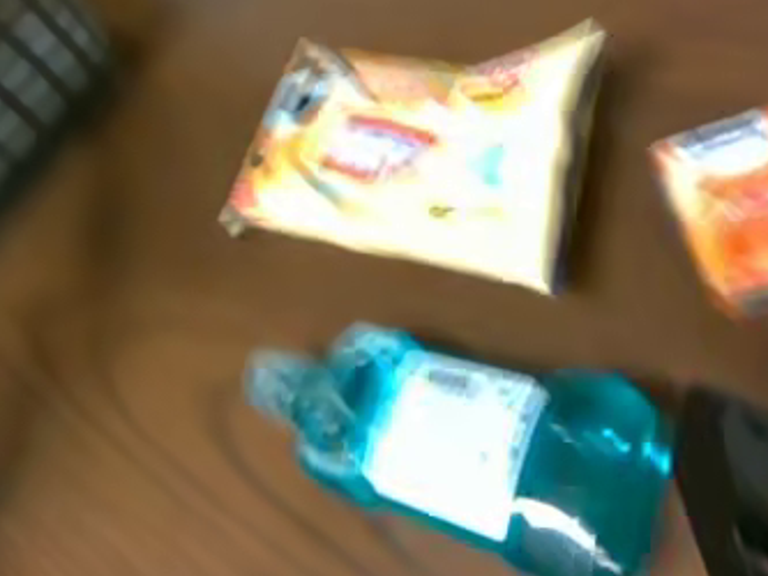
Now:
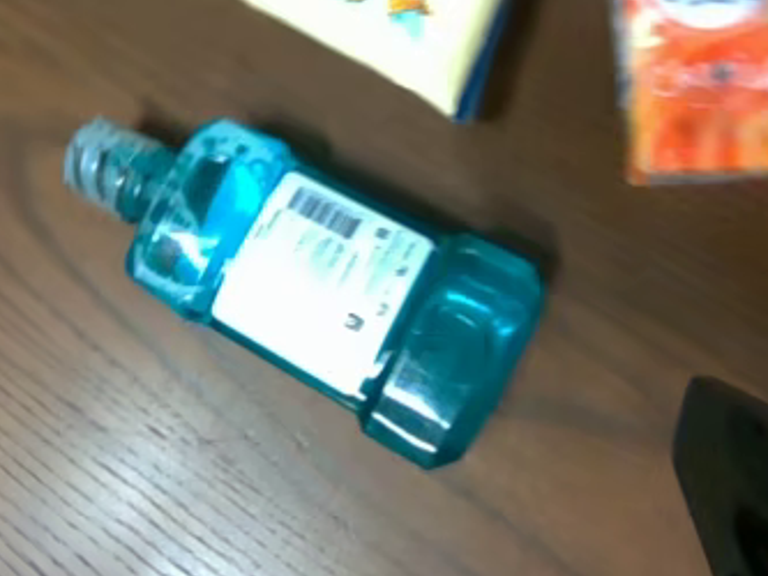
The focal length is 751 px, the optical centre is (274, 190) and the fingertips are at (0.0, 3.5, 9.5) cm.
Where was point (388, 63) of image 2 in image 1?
[488, 265]
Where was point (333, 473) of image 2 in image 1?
out of view
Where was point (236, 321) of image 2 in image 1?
[393, 489]
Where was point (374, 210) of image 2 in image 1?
[494, 375]
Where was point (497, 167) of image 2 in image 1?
[604, 329]
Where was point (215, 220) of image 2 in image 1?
[367, 408]
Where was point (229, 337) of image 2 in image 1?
[393, 509]
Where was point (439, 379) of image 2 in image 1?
[578, 509]
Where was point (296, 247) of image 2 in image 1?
[432, 413]
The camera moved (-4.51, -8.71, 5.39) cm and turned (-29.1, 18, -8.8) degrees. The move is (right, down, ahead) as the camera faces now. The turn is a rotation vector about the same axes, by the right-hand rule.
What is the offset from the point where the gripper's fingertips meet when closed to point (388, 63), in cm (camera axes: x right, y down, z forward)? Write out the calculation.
Match in image 1: (488, 265)
Lens distortion: small
Corrected for the turn = (488, 265) rotated by (29.1, -18, 8.8) degrees = (266, -116)
Disparity in y = -116 − 63 = -179 px
Pixels from centre = -116 − 190 = -306 px
Depth = (focal length × move down − pixels from centre × move ahead) / disparity = (751 × (-8.71) − (-306) × 5.39) / (-179) = (-6541.21 − (-1649.34)) / (-179) = -4891.87 / (-179) = 27.3 cm
Right of the camera = (x − centre x) × depth / focal length = (388 − 274) × 27.3 / 751 = 4.1 cm
Down from the camera = (y − centre y) × depth / focal length = (63 − 190) × 27.3 / 751 = -4.6 cm
Offset = (right, down, depth) − fingertips = (4.1, -4.6, 27.3) − (0.0, 3.5, 9.5) = (4.1, -8.1, 17.8) cm
Between the fingers? no
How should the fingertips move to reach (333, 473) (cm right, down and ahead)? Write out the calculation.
Match in image 1: out of view, so can't triangulate
Estimated depth ≈ 26.8 cm
Right of the camera = (x − centre x) × depth / focal length = (333 − 274) × 26.8 / 751 = 2.1 cm
Down from the camera = (y − centre y) × depth / focal length = (473 − 190) × 26.8 / 751 = 10.1 cm
Offset = (right, down, depth) − fingertips = (2.1, 10.1, 26.8) − (0.0, 3.5, 9.5) = (2.1, 6.6, 17.3) cm
Between the fingers? no
